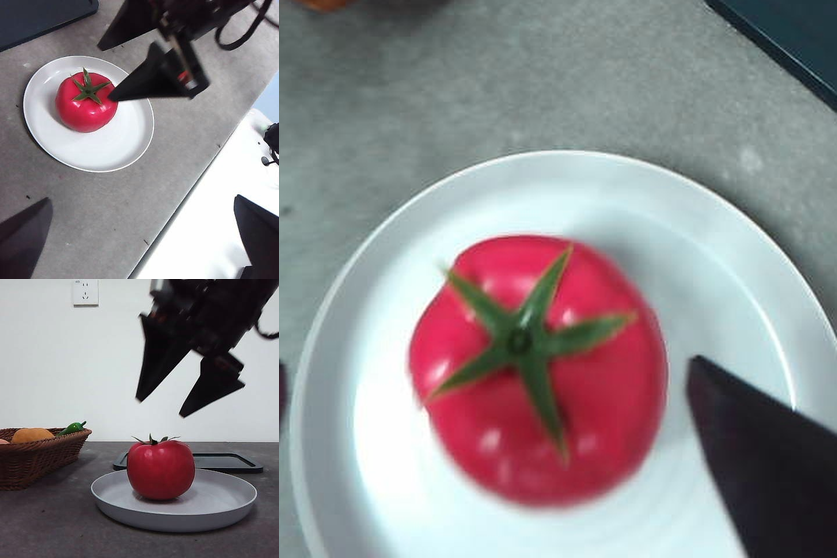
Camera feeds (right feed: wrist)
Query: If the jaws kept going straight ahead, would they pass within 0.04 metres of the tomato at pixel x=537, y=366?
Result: Yep
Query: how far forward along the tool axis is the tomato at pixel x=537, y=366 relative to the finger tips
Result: 30 millimetres
